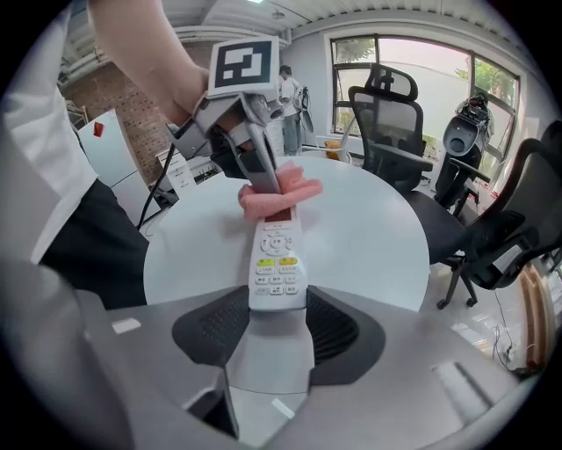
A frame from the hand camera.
How far is the cloth at pixel (278, 199) located from the surface at (208, 106), in millimetres? 126 mm
Please tell me the depth of the surface at (208, 179) as seen from the camera. Answer in millimetres. 349 mm
Locate the white remote control with one point. (278, 261)
Compare the depth of the round white table at pixel (368, 223) and the surface at (283, 155); which is closer to the camera? the round white table at pixel (368, 223)
